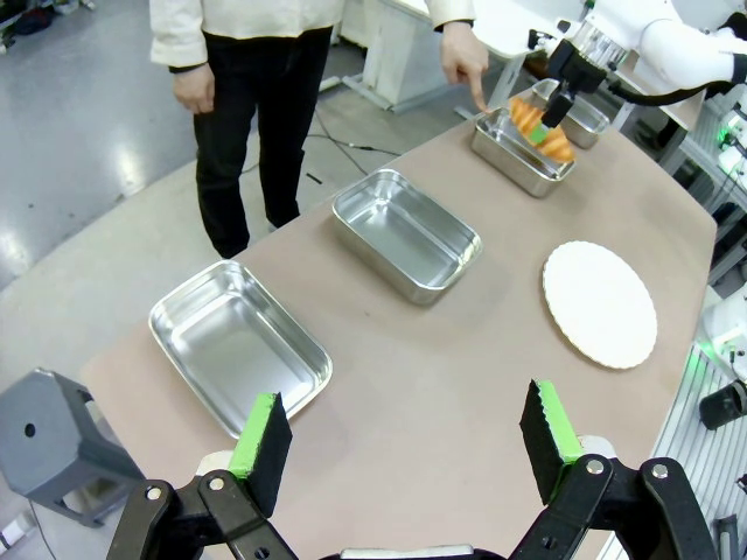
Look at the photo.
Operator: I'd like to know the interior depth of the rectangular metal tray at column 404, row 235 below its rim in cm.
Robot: 5.0 cm.
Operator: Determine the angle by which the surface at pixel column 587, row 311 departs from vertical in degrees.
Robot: 87°.
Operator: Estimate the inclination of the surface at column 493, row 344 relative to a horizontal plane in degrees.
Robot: 0°.
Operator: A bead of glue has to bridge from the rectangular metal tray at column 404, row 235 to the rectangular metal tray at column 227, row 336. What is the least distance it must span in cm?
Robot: 12.6 cm.
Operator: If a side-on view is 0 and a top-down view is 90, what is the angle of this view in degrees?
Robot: 56°.
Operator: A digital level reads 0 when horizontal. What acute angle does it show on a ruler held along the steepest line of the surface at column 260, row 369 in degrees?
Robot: 2°.
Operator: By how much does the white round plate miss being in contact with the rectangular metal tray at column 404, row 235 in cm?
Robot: 11.4 cm.
